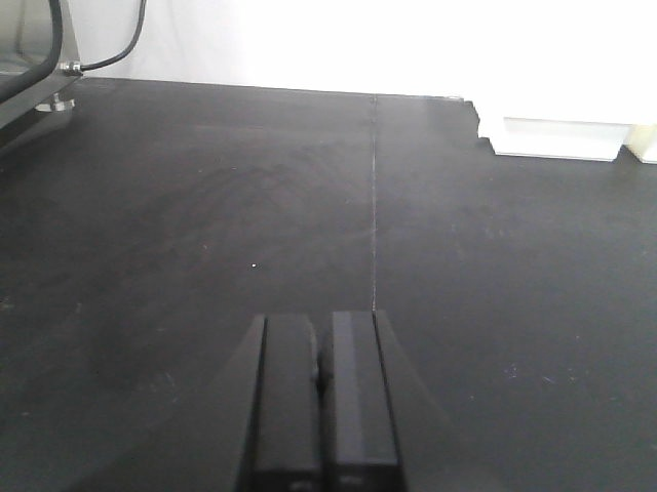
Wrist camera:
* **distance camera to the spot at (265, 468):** 7.1 cm
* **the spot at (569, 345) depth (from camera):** 32.7 cm
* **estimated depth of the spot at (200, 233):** 42.6 cm
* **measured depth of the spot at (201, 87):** 75.6 cm
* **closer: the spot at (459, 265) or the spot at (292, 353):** the spot at (292, 353)
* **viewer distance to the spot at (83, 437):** 26.2 cm
